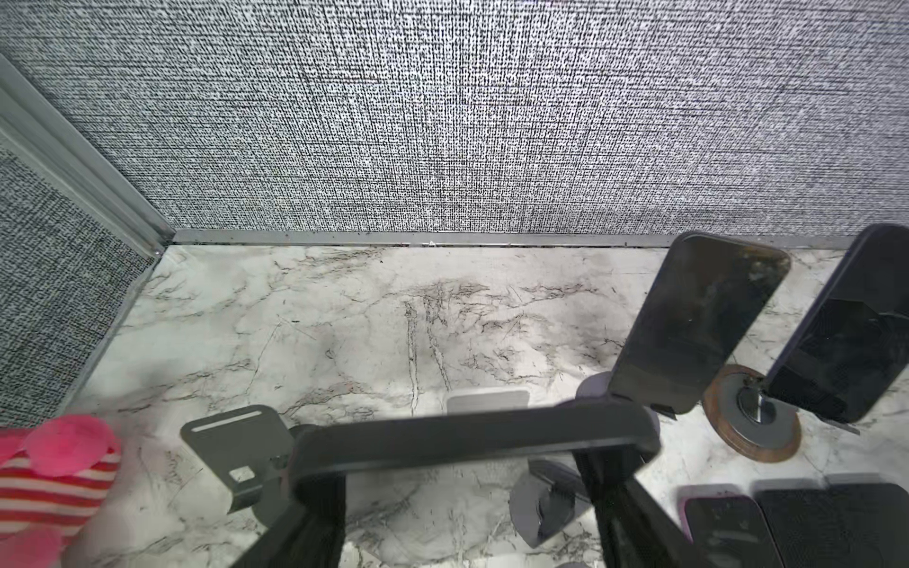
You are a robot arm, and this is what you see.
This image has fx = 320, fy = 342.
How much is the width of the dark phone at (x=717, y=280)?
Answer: 0.071 metres
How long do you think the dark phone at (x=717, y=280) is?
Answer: 0.146 metres
